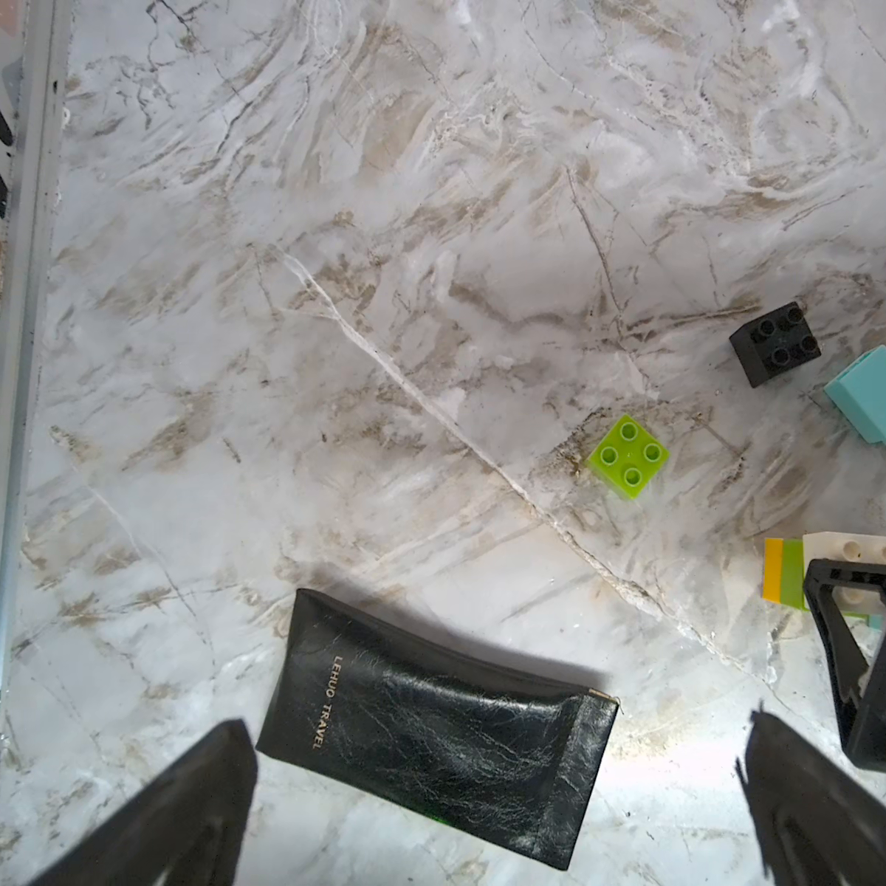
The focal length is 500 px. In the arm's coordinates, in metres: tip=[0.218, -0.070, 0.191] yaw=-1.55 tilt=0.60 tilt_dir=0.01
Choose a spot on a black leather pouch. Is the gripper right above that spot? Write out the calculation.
Black leather pouch: pixel (435, 727)
Going straight down, the gripper lands at: (497, 602)
Gap right in the image ≈ -0.032 m
Gap up in the image ≈ -0.055 m
Image right, in the arm's axes = (cos(yaw), sin(yaw)) = (cos(-1.55), sin(-1.55)) = (0.021, -1.000)
Image up, in the arm's axes = (-sin(yaw), cos(yaw)) = (1.000, 0.021)
Move = gap right × image right + gap up × image up = -0.032 × (0.021, -1.000) + (-0.055) × (1.000, 0.021) = (-0.056, 0.031) m
Goal = tip + move = (0.218, -0.070) + (-0.056, 0.031) = (0.162, -0.039) m
Distance to move = √((-0.056)² + 0.031²) = 0.064 m
Lined up (within 0.02 m)? 0.064 ≥ 0.02, so no
